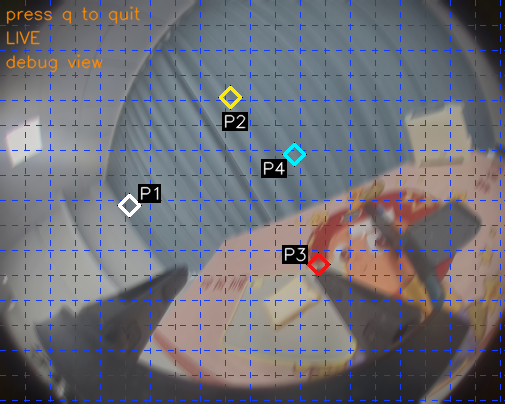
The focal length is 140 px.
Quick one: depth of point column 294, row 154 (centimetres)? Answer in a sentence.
From where the picture was taken, point column 294, row 154 is about 90.3 cm away.
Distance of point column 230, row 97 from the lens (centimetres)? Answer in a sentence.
Point column 230, row 97 lies at roughly 87.2 cm from the camera.
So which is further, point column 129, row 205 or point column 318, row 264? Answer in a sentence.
When point column 129, row 205 and point column 318, row 264 are compared by camera distance, the farther is point column 129, row 205.
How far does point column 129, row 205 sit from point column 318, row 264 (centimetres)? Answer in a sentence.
The 3D distance between point column 318, row 264 and point column 129, row 205 comes to 316.1 cm.
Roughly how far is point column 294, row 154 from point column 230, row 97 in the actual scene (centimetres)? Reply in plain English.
Straight-line distance, point column 294, row 154 to point column 230, row 97: 65.3 cm.
